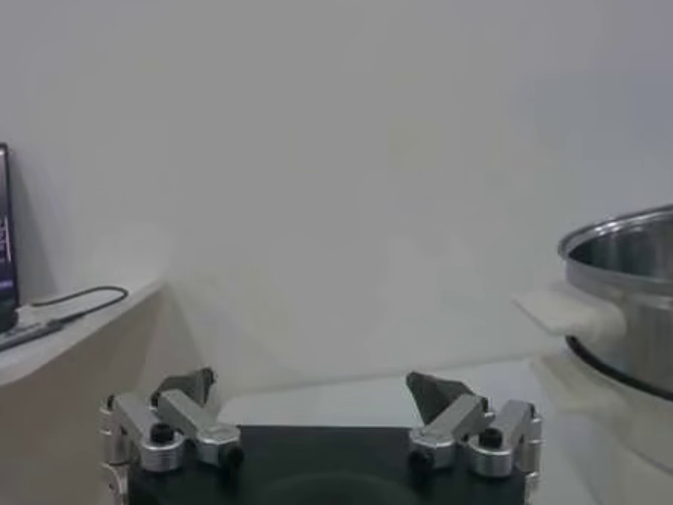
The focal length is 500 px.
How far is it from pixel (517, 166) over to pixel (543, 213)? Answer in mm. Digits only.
74
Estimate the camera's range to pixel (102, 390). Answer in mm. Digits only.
802
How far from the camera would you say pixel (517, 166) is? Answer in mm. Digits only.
701
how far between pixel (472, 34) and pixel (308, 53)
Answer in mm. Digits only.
220
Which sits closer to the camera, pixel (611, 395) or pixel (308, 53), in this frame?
pixel (611, 395)
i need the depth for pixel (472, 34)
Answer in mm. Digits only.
680
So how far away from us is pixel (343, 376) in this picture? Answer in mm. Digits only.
760
